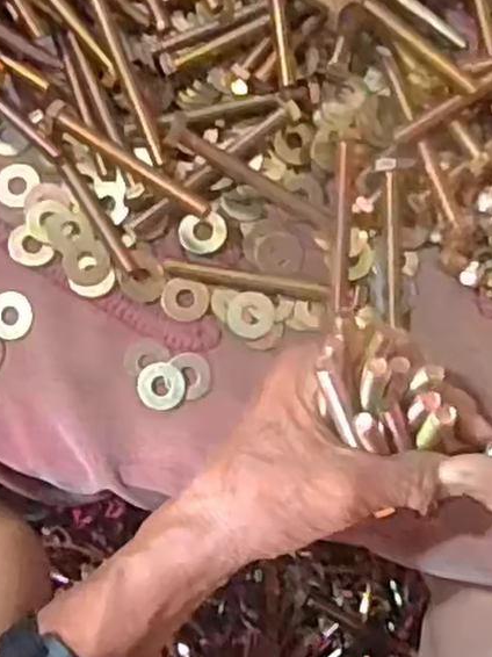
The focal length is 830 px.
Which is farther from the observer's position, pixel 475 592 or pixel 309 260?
pixel 475 592

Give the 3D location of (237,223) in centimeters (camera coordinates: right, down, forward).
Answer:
(-0.6, -5.5, 44.8)

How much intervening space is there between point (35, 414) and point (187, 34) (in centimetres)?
22.0

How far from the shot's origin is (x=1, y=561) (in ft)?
1.315

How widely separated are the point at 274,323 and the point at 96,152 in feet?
0.422

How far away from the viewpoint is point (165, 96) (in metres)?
0.450

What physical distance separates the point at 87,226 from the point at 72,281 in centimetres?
3.1

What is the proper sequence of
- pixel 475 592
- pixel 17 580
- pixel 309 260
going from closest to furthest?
1. pixel 17 580
2. pixel 309 260
3. pixel 475 592

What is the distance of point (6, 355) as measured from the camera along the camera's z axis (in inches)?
16.96

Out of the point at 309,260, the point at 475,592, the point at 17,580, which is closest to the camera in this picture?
the point at 17,580

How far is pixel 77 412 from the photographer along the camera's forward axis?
1.412ft

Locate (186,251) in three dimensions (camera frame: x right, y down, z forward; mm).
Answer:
(-33, -41, 447)

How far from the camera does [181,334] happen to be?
17.27 inches

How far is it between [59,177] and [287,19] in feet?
0.463

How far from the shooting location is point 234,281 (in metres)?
0.439

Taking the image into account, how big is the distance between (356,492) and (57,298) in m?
0.186

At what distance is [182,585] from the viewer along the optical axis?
0.361 m

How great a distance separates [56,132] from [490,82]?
21.8 centimetres

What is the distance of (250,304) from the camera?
0.439m

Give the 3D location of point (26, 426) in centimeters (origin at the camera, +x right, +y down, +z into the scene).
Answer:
(-11.7, 5.2, 42.9)

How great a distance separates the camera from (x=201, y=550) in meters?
0.358
